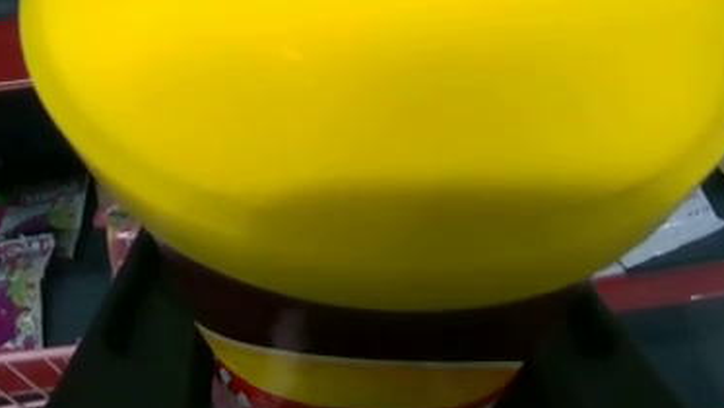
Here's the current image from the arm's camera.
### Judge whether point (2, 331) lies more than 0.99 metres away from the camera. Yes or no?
No

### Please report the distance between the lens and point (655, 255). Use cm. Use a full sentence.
Point (655, 255) has a depth from the camera of 75.0 centimetres.

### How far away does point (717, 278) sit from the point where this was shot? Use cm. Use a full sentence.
The camera sees point (717, 278) at a depth of 76.7 centimetres.

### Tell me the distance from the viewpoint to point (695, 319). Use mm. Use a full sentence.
From where the picture was taken, point (695, 319) is about 1192 millimetres away.

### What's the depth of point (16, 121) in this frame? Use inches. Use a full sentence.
Relative to the camera, point (16, 121) sits at a depth of 30.0 inches.

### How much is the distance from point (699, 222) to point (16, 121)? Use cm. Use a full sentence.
The distance separating point (699, 222) and point (16, 121) is roughly 83.9 centimetres.

